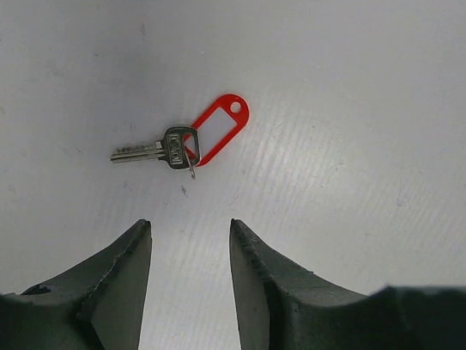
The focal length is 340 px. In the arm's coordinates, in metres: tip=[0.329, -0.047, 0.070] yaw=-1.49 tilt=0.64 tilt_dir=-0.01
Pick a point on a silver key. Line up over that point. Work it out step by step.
Silver key: pixel (169, 150)
Where the gripper would land: (187, 192)
Gap right in the picture ≈ -0.010 m
Gap up in the picture ≈ 0.025 m
Picture right, in the arm's axes = (cos(yaw), sin(yaw)) = (cos(-1.49), sin(-1.49)) = (0.081, -0.997)
Picture up, in the arm's axes = (-sin(yaw), cos(yaw)) = (0.997, 0.081)
Move = gap right × picture right + gap up × picture up = -0.010 × (0.081, -0.997) + 0.025 × (0.997, 0.081) = (0.024, 0.012) m
New position = tip + move = (0.329, -0.047) + (0.024, 0.012) = (0.353, -0.035) m
Distance to move = √(0.024² + 0.012²) = 0.027 m
Lined up before the move (within 0.02 m)? 0.027 ≥ 0.02, so no
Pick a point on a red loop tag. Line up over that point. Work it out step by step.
Red loop tag: pixel (224, 119)
Where the gripper would land: (187, 192)
Gap right in the picture ≈ 0.022 m
Gap up in the picture ≈ 0.043 m
Picture right, in the arm's axes = (cos(yaw), sin(yaw)) = (cos(-1.49), sin(-1.49)) = (0.081, -0.997)
Picture up, in the arm's axes = (-sin(yaw), cos(yaw)) = (0.997, 0.081)
Move = gap right × picture right + gap up × picture up = 0.022 × (0.081, -0.997) + 0.043 × (0.997, 0.081) = (0.045, -0.018) m
New position = tip + move = (0.329, -0.047) + (0.045, -0.018) = (0.374, -0.065) m
Distance to move = √(0.045² + (-0.018)²) = 0.048 m
Lined up before the move (within 0.02 m)? 0.048 ≥ 0.02, so no
